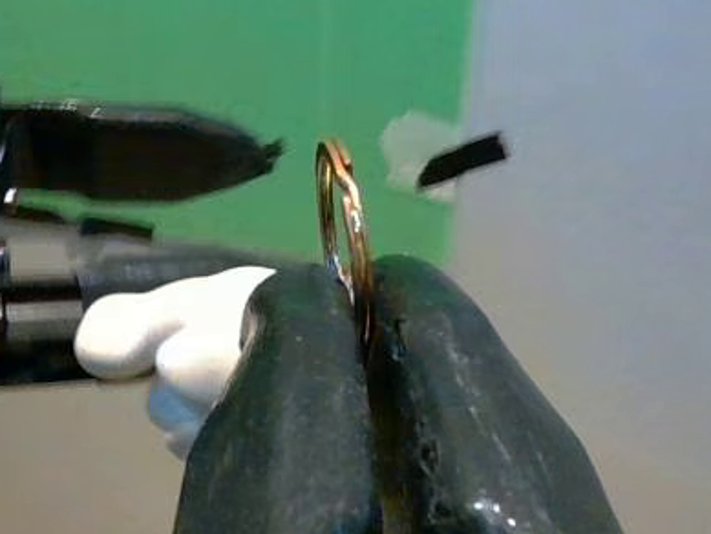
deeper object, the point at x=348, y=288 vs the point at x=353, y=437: the point at x=348, y=288
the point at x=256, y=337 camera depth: 8 cm
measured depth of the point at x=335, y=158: 11 cm
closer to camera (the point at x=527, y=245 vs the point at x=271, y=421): the point at x=271, y=421
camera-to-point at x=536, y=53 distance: 40 cm
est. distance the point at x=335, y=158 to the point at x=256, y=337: 4 cm
